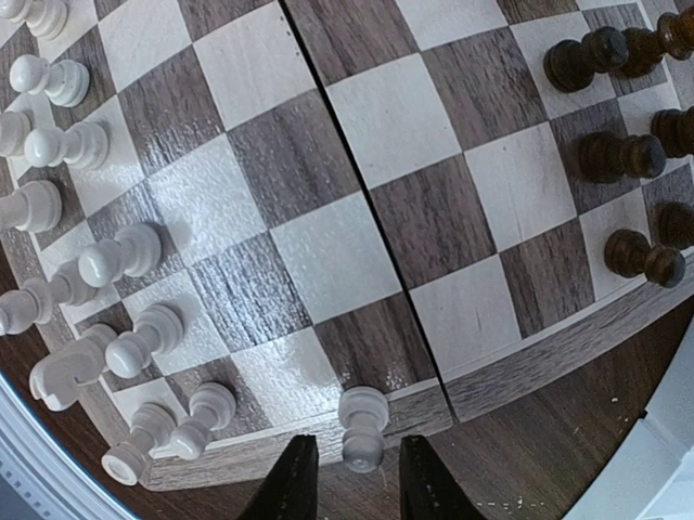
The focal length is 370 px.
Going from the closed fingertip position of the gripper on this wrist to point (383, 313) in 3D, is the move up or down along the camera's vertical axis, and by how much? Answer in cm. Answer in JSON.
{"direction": "up", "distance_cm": 3.8}

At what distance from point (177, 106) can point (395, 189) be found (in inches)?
2.68

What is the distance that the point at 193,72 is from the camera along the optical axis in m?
0.091

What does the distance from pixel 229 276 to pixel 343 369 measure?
45 mm

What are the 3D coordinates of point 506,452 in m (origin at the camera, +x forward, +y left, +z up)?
(0.148, -0.074, -0.093)

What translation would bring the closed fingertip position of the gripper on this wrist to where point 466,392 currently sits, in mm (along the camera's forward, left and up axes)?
(19, -36, 10)

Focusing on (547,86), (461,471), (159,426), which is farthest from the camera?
(461,471)

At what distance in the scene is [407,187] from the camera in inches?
3.84

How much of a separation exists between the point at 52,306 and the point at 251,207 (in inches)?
2.74

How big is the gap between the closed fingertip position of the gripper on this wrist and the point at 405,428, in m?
0.028

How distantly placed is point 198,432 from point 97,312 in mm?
59

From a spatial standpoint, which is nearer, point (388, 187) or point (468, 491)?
point (388, 187)

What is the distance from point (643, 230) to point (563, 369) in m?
0.056

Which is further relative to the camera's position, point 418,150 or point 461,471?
point 461,471

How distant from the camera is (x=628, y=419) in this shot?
0.145m

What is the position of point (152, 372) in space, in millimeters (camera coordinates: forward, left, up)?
(113, 71, -41)

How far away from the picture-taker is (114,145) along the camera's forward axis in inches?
3.78

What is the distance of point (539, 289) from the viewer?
104mm

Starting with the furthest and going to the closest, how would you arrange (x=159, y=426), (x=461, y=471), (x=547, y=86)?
(x=461, y=471) → (x=159, y=426) → (x=547, y=86)

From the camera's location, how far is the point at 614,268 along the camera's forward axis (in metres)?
0.099

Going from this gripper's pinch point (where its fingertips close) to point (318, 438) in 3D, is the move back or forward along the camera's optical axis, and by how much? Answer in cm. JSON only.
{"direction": "forward", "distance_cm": 2.4}

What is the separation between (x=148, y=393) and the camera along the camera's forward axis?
11.5 cm

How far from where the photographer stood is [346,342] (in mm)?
108

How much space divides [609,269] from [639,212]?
0.023 metres

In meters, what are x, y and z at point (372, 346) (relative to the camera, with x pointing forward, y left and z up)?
(0.108, -0.006, -0.027)

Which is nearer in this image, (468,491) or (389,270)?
(389,270)

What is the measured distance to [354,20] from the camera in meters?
0.087
